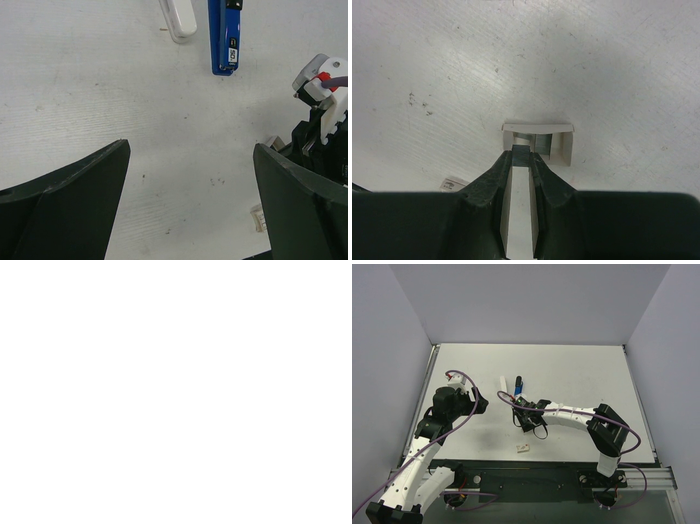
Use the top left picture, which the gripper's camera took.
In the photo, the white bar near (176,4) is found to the left of the gripper.
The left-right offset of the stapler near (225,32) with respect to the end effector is 0.039 m to the right.
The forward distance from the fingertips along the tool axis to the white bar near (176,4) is 0.244 m.
